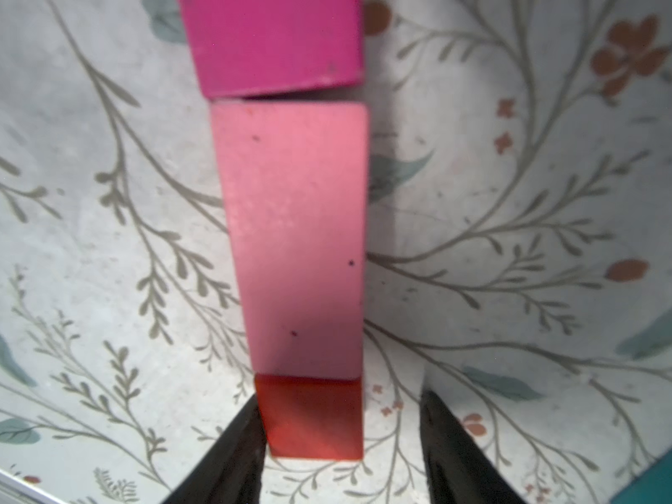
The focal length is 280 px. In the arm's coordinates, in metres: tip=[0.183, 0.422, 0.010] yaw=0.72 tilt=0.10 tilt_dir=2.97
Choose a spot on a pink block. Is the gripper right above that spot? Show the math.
Pink block: pixel (299, 295)
Spot straight below the gripper: (348, 407)
Offset right in the picture ~ -0.010 m
Offset up in the picture ~ 0.050 m
Picture right, in the arm's axes = (cos(yaw), sin(yaw)) = (cos(0.72), sin(0.72)) = (0.752, 0.659)
Picture up, in the arm's axes = (-sin(yaw), cos(yaw)) = (-0.659, 0.752)
Move = offset right * picture right + offset up * picture up = -0.010 * (0.752, 0.659) + 0.050 * (-0.659, 0.752) = (-0.040, 0.031) m
New position = tip + move = (0.183, 0.422) + (-0.040, 0.031) = (0.143, 0.453) m
Distance to move = sqrt((-0.040)**2 + 0.031**2) = 0.051 m
Lined up (within 0.02 m)? 0.051 >= 0.02, so no
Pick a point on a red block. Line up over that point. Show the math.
Red block: pixel (310, 410)
Spot straight below the gripper: (348, 407)
Offset right in the picture ~ -0.010 m
Offset up in the picture ~ 0.014 m
Picture right, in the arm's axes = (cos(yaw), sin(yaw)) = (cos(0.72), sin(0.72)) = (0.752, 0.659)
Picture up, in the arm's axes = (-sin(yaw), cos(yaw)) = (-0.659, 0.752)
Move = offset right * picture right + offset up * picture up = -0.010 * (0.752, 0.659) + 0.014 * (-0.659, 0.752) = (-0.017, 0.004) m
New position = tip + move = (0.183, 0.422) + (-0.017, 0.004) = (0.166, 0.426) m
Distance to move = sqrt((-0.017)**2 + 0.004**2) = 0.017 m
Lined up before the move (within 0.02 m)? 0.017 < 0.02, so yes
